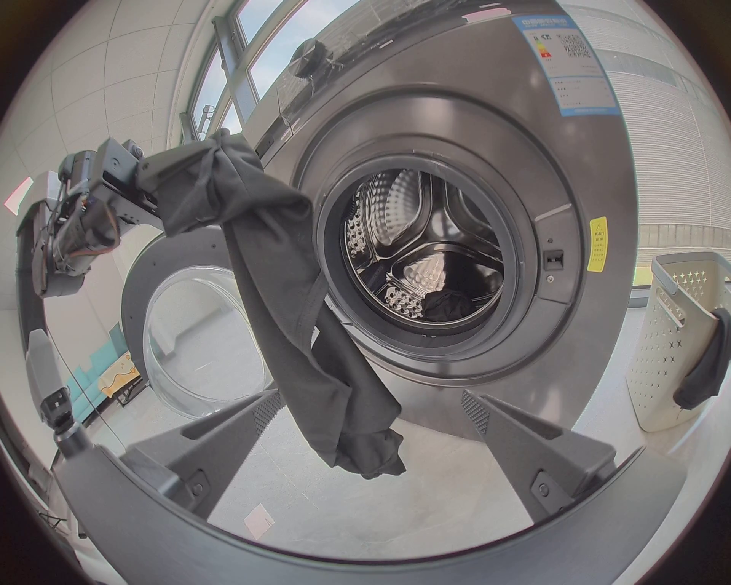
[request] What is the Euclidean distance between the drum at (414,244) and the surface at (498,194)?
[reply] 394 mm
